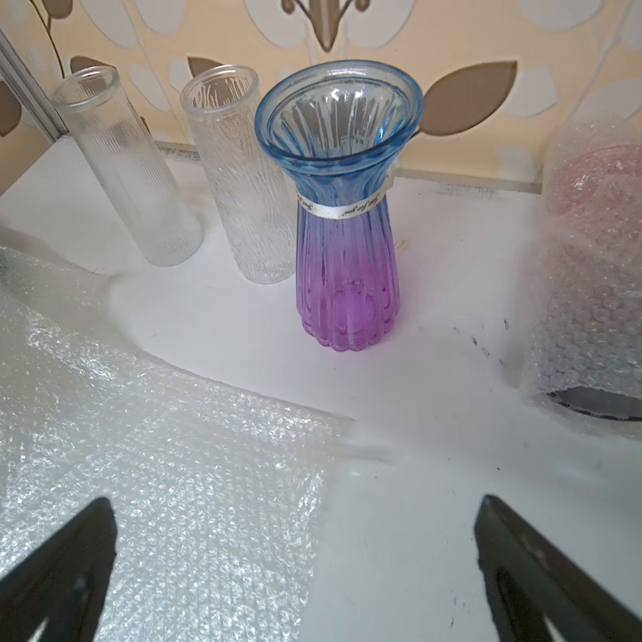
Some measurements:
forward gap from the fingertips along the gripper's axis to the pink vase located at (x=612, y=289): 7 in
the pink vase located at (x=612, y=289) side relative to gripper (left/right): right
